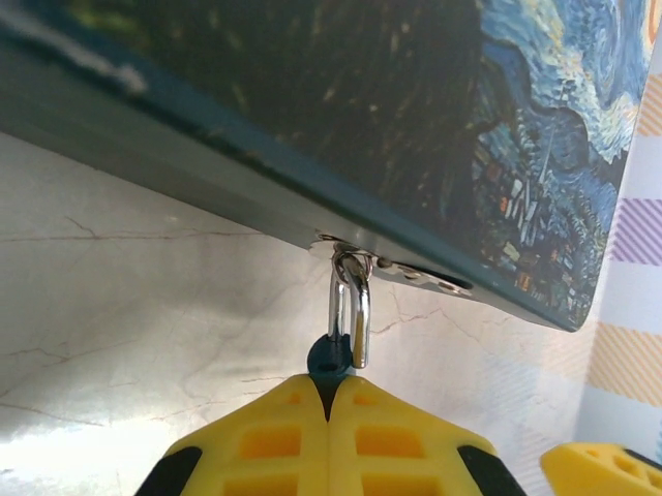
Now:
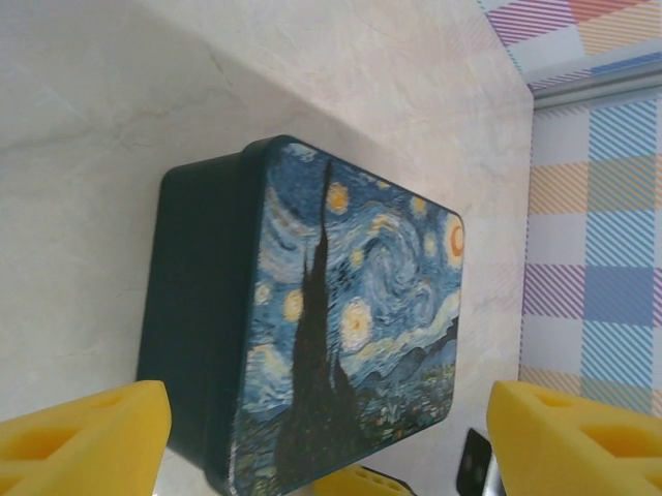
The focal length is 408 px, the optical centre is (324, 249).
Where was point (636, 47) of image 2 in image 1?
out of view
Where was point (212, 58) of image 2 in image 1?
out of view
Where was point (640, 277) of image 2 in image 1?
out of view
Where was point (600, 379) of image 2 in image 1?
out of view
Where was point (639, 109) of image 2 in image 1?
out of view
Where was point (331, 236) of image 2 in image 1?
out of view
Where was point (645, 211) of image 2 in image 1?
out of view
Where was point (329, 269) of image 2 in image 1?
out of view
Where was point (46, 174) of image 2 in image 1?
out of view
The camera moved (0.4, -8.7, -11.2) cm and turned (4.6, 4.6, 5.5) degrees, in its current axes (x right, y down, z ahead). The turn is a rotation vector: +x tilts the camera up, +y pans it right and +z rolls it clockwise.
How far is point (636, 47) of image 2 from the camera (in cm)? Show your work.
Match in image 1: out of view, so can't triangulate
Depth ~ 58.5 cm
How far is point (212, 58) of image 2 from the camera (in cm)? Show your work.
Match in image 1: out of view, so can't triangulate
Depth ~ 20.7 cm
